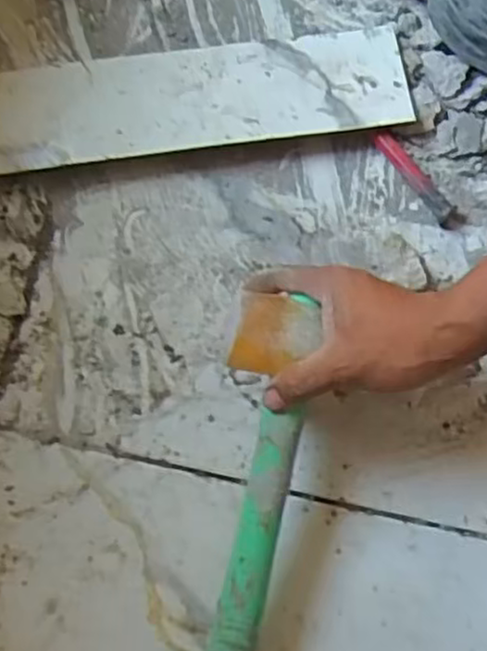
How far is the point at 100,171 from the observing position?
0.557 m

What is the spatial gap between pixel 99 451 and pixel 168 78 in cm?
28.8

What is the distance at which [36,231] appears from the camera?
55.9cm

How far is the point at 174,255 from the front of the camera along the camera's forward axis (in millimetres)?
547

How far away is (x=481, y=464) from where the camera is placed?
20.42 inches

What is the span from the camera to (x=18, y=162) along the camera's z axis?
0.545 metres

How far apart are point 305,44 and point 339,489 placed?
0.340 meters

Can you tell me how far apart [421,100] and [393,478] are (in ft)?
0.935

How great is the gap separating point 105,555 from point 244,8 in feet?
1.427

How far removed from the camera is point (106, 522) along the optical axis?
52.3cm

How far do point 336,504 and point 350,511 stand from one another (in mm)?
11

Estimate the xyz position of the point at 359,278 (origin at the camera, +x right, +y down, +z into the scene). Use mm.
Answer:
(72, -29, 440)

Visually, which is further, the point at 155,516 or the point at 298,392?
the point at 155,516

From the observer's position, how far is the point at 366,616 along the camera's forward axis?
0.507 m

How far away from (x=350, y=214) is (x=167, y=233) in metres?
0.142

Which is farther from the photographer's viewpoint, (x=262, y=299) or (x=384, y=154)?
(x=384, y=154)

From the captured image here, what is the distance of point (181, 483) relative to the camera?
0.524 m

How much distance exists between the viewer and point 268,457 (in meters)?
0.457

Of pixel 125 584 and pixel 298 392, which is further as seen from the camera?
pixel 125 584

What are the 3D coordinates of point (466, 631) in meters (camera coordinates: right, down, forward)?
(0.151, 0.204, 0.503)

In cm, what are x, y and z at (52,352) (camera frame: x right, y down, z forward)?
(-14.2, 1.9, 54.4)
